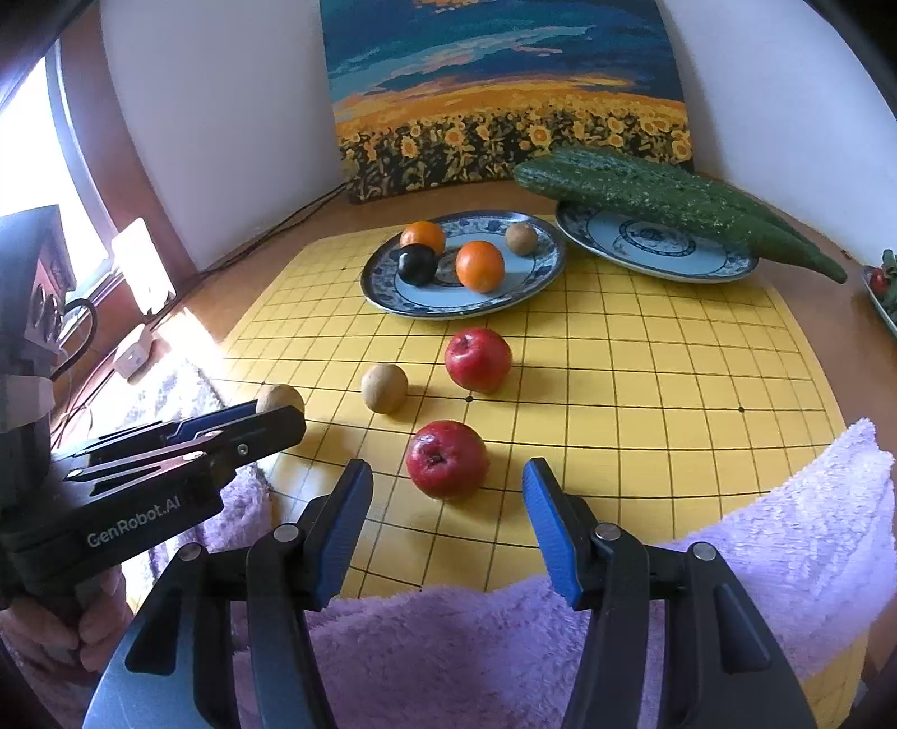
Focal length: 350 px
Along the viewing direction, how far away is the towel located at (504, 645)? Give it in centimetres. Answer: 7.7 centimetres
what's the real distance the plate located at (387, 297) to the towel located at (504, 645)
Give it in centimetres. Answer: 20.8 centimetres
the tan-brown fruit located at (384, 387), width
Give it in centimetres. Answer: 2.3 centimetres
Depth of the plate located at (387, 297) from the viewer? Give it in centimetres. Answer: 22.7 centimetres
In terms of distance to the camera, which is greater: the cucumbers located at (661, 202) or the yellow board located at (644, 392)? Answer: the cucumbers
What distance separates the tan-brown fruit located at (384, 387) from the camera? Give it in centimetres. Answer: 15.8 centimetres
